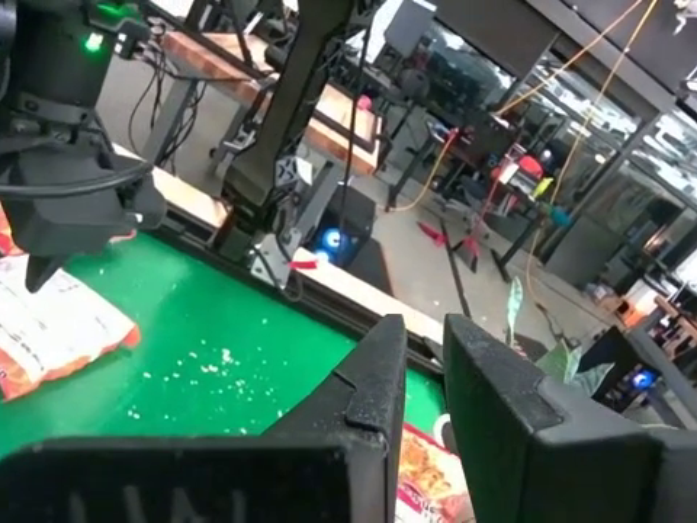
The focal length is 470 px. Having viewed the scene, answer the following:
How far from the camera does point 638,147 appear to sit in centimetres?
431.6

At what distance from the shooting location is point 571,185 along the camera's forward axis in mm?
4488

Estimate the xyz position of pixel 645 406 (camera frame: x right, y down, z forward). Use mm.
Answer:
(2281, 1110, 3436)

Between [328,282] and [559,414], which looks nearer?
[559,414]

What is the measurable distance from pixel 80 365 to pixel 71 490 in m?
0.434

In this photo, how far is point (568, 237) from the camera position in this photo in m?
4.673

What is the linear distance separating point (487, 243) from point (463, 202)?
48.0 centimetres

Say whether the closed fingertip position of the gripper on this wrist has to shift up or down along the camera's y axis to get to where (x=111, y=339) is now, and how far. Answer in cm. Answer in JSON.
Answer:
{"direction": "down", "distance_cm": 5.0}

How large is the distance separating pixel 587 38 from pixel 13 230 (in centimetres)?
491.7

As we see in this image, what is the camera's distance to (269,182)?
56.1 centimetres

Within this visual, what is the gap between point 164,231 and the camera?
2.069ft

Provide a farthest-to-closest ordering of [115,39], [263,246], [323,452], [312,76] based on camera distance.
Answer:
[263,246], [312,76], [115,39], [323,452]

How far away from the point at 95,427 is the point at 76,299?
12.2 centimetres

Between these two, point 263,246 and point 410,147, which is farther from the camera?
point 410,147

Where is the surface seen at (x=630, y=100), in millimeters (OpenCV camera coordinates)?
(2654, -1510, 4217)

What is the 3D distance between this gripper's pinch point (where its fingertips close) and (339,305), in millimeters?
609

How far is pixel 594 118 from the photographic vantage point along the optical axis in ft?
14.085

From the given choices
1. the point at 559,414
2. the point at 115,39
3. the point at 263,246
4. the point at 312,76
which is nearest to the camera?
the point at 559,414

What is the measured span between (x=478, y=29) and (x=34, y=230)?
4.637 meters

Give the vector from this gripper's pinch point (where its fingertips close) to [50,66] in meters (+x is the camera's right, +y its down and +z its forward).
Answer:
(-0.178, -0.123, 0.157)

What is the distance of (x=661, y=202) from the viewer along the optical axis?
442.2cm

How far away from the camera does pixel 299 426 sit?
0.202 ft

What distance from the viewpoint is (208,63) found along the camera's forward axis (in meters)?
1.793

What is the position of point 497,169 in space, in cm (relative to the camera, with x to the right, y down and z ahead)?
(141.0, -87.2, 437.6)

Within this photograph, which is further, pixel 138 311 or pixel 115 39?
pixel 138 311

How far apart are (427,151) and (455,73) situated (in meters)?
0.729

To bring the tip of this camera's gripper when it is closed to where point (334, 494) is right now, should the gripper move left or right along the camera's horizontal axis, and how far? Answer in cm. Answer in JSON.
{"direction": "left", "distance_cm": 2.1}
